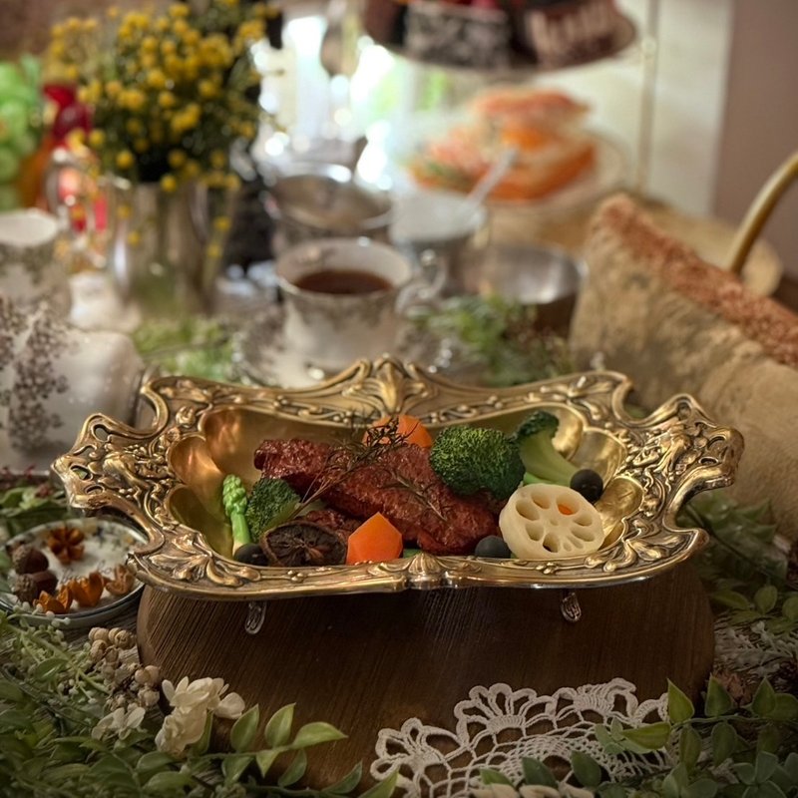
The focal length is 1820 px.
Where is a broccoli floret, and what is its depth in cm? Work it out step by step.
Location: (477, 461)
Endpoints: (432, 447), (523, 475)
Size in the image = √((523 − 432)² + (475 − 447)²) = 95 px
True size ≈ 5.1 cm
Distance from the camera = focal length × true size ÷ size in the image = 1820 × 5.1 ÷ 95 = 97.7 cm
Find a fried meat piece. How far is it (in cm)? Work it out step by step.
Location: (384, 491)
Endpoints: (258, 447), (496, 533)
Size in the image = √((496 − 258)² + (533 − 447)²) = 253 px
True size ≈ 13.4 cm
Distance from the camera = focal length × true size ÷ size in the image = 1820 × 13.4 ÷ 253 = 96.4 cm
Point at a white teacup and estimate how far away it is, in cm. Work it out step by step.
Location: (347, 298)
Endpoints: (285, 320), (439, 272)
Size in the image = √((439 − 285)² + (320 − 272)²) = 161 px
True size ≈ 10.8 cm
Distance from the camera = focal length × true size ÷ size in the image = 1820 × 10.8 ÷ 161 = 122.1 cm
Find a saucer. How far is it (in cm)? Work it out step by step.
Location: (291, 366)
Endpoints: (233, 354), (439, 352)
Size in the image = √((439 − 233)² + (354 − 352)²) = 206 px
True size ≈ 14.1 cm
Distance from the camera = focal length × true size ÷ size in the image = 1820 × 14.1 ÷ 206 = 124.6 cm
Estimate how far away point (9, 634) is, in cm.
96.6
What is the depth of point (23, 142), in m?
1.413
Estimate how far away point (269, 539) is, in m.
0.931
